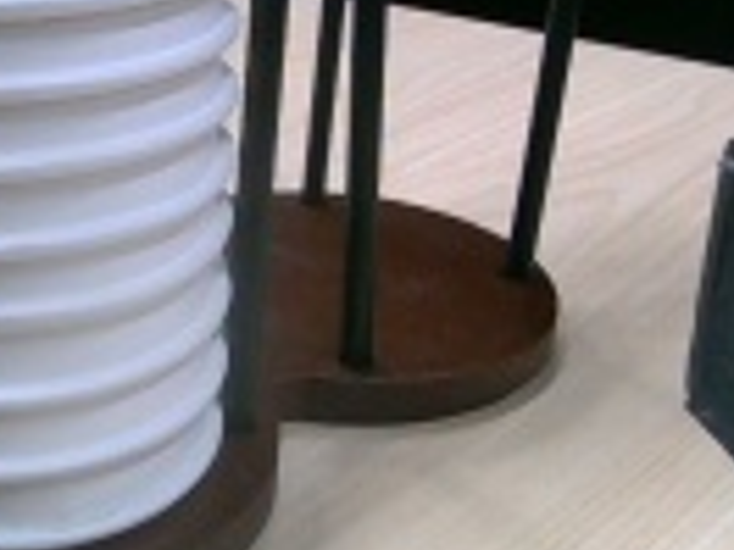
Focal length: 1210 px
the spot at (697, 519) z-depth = 0.248 metres
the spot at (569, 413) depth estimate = 0.278 metres
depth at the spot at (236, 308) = 0.224 metres
